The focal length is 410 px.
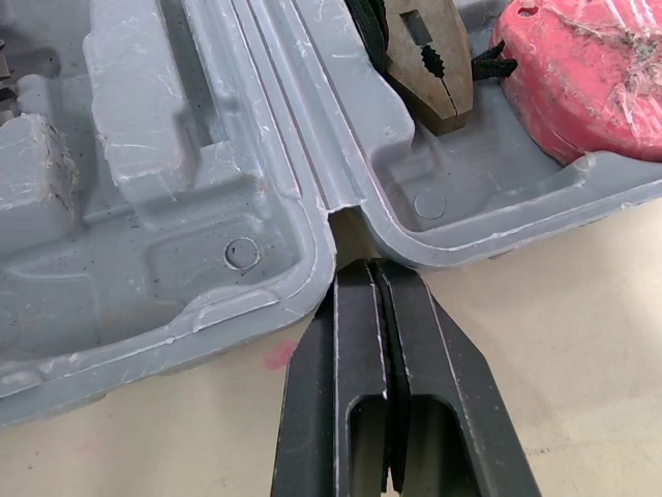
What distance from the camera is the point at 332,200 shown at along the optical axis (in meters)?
0.084

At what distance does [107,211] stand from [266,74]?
5.0 centimetres

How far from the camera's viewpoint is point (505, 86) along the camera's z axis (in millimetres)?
108

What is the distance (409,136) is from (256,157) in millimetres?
35

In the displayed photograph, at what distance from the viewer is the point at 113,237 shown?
9.5 centimetres

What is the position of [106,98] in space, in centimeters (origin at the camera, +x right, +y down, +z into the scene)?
(-5.3, -3.5, 9.4)

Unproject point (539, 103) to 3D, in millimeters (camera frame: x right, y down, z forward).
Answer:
(52, -36, 101)

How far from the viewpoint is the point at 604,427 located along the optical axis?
0.301 feet

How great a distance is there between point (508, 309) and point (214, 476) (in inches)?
3.05

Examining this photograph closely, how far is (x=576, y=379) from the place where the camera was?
0.311ft

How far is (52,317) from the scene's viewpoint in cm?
8.9

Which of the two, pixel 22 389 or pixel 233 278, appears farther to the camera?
pixel 233 278

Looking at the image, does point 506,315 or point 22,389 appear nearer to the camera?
point 22,389

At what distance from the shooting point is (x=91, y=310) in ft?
0.295

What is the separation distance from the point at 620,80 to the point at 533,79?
0.063 ft

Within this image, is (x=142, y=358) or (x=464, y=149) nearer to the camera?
(x=142, y=358)

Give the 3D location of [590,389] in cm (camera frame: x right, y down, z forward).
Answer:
(6.1, 3.3, 9.4)

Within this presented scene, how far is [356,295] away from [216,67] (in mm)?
63

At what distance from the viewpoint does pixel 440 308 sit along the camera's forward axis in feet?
0.249

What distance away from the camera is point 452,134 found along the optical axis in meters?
0.104
